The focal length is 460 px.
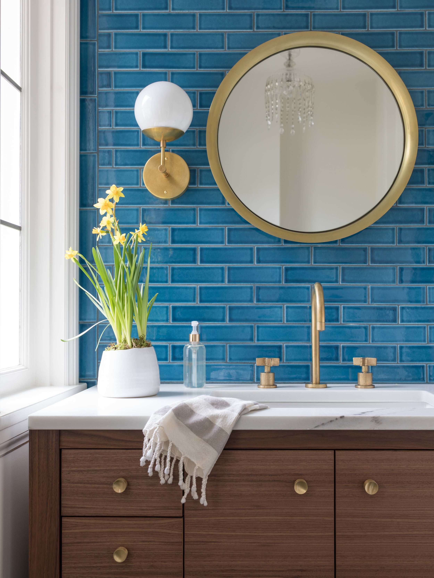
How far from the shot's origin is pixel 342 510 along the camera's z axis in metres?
1.03

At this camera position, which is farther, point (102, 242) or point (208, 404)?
point (102, 242)

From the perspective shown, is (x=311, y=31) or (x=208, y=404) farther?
(x=311, y=31)

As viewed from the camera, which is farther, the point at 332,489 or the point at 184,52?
the point at 184,52

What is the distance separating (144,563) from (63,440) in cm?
34

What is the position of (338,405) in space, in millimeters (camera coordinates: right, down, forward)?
(383, 366, 1440)

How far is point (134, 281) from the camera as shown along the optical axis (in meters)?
1.38

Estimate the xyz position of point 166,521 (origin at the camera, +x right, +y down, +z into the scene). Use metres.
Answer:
(-0.12, 0.53, 1.04)

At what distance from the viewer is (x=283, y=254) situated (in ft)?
5.19

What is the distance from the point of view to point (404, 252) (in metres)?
1.57

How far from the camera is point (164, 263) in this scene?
62.6 inches

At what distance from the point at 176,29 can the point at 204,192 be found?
1.90 ft

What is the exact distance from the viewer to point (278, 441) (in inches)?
41.0

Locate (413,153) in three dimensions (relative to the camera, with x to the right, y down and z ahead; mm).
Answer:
(660, -454, 1531)

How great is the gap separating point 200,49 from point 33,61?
1.83 ft

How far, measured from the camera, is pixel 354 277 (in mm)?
1574

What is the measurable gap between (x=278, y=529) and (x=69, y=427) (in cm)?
53

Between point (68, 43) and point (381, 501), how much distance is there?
163cm

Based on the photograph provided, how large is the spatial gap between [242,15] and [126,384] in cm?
130

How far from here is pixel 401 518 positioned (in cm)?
103

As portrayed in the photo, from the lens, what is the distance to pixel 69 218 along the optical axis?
1.53 metres
